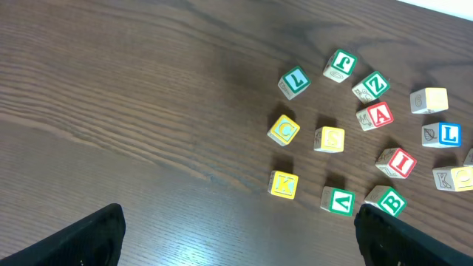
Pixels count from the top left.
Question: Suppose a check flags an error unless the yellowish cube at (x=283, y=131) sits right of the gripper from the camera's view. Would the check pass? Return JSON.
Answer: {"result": "yes"}

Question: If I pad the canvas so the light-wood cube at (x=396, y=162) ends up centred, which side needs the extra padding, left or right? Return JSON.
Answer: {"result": "right"}

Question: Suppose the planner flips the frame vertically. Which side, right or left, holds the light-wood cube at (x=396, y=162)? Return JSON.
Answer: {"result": "right"}

